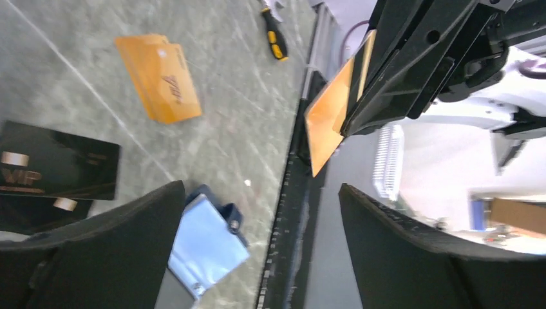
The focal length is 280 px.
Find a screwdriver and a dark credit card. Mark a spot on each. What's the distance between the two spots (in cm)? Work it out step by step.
Screwdriver: at (275, 38), depth ≈ 45.4 cm
Dark credit card: at (57, 164), depth ≈ 22.2 cm
Difference in the image plane ≈ 26.9 cm
Depth difference = 45.4 - 22.2 = 23.2 cm
Straight-line distance = √(difference in the image plane² + depth difference²) = √(26.9² + 23.2²) = 35.5 cm
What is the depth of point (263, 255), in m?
0.410
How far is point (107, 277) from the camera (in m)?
0.081
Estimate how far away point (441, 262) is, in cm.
6.0
